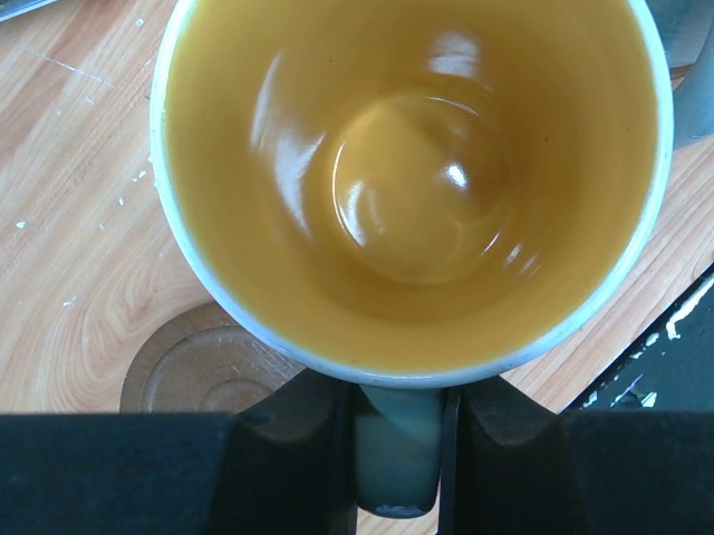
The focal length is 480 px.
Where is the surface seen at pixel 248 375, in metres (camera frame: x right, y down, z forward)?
(-0.047, 0.047, 0.217)

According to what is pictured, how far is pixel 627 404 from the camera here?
204 millimetres

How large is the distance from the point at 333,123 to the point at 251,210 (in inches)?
1.61

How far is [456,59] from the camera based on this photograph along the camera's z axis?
125 millimetres

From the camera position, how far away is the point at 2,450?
0.117ft

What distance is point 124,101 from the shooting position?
21.8 cm

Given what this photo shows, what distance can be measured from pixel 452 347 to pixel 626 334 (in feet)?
0.48

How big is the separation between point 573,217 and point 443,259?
4.8 cm

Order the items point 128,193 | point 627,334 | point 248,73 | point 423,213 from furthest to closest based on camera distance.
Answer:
point 128,193
point 627,334
point 423,213
point 248,73

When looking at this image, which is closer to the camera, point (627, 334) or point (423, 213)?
point (423, 213)

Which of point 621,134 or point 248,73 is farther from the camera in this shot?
point 248,73

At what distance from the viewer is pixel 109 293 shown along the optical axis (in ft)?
0.75

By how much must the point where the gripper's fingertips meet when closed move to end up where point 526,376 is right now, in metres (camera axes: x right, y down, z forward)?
(0.060, 0.029, 0.060)

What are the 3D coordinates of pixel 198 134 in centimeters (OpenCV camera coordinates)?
(-3.0, -2.5, 9.6)

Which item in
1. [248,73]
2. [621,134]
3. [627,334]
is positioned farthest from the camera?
[627,334]

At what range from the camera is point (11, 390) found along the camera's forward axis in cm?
24.0

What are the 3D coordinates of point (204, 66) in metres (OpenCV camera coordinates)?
(-0.028, -0.038, 0.093)

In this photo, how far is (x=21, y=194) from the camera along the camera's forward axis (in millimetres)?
229

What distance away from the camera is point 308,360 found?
0.09m

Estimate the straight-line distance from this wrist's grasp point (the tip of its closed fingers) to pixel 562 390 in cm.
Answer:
10.3

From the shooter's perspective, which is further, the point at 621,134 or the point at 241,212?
the point at 241,212

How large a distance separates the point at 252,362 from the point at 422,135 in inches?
5.00

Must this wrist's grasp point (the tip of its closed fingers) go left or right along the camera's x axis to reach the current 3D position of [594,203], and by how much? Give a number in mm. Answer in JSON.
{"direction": "right", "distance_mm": 31}

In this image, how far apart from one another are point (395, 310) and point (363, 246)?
2.8 cm

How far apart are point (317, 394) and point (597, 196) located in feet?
0.21

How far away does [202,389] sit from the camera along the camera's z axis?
0.22m

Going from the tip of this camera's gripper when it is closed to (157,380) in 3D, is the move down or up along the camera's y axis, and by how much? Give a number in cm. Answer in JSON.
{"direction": "down", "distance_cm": 3.0}
